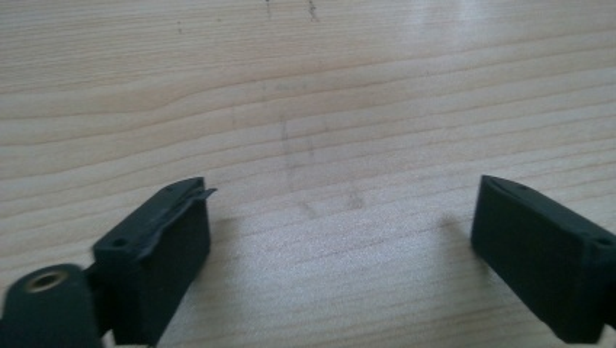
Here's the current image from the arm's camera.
Relative to the camera, the spot at (x=526, y=36) sits at a depth of 15.3 cm.
distance from the spot at (x=291, y=297) to the spot at (x=16, y=129) is roughly 13.4 cm
The camera sees the spot at (x=16, y=129) at a depth of 13.2 cm.
Relative to the camera, the spot at (x=394, y=90) sits at a depth of 14.0 cm.
The range from the camera to the spot at (x=536, y=16) is 15.9 cm.
